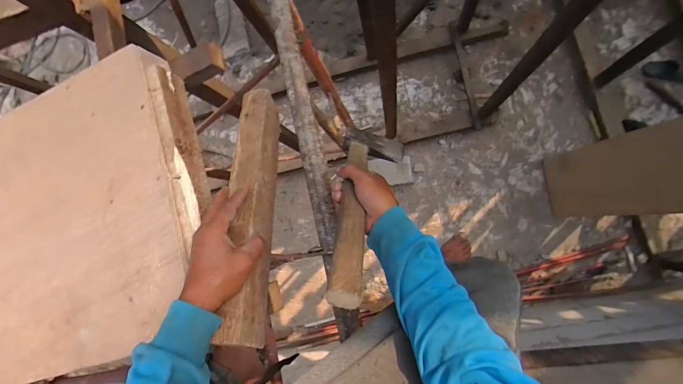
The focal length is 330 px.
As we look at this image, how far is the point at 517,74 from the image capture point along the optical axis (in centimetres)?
168.5

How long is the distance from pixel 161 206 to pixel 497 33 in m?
2.775

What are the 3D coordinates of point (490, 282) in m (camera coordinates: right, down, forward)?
(0.200, 0.121, 0.439)

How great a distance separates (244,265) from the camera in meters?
0.380

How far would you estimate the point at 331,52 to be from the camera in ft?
8.831

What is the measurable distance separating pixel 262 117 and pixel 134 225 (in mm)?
238

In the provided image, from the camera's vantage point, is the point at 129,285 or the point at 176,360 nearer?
the point at 176,360

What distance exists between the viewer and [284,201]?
8.424ft

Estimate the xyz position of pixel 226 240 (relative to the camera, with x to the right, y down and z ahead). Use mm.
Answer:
(-135, 57, 385)

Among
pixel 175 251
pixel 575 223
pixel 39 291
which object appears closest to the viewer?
pixel 175 251

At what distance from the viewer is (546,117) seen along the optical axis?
246.2cm

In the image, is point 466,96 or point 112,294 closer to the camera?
point 112,294

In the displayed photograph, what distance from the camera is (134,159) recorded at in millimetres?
444

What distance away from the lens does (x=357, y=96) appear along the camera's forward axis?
2.597m

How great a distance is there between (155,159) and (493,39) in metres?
2.732

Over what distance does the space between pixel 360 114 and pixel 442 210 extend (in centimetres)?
97.6

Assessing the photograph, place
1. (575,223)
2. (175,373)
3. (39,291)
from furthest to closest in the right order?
1. (575,223)
2. (39,291)
3. (175,373)

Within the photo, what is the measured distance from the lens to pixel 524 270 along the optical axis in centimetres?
252.1

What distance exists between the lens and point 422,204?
7.986ft

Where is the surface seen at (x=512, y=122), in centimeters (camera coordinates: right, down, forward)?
(128.1, -52.4, 245.9)

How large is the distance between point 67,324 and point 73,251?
10.0 centimetres

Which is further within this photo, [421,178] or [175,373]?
[421,178]

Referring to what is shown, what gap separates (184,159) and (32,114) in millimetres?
267
